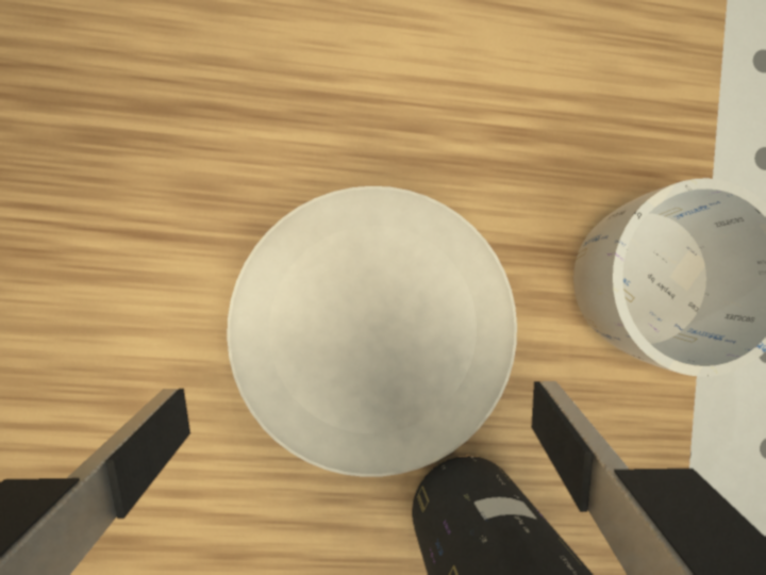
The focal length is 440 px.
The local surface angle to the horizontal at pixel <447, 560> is 90 deg.
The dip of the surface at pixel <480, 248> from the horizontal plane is 34 deg.
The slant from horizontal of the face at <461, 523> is 90 deg.
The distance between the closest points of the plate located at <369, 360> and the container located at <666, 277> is 0.03 metres.
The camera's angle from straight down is 5 deg.
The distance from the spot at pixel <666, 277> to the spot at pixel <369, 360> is 0.16 metres.
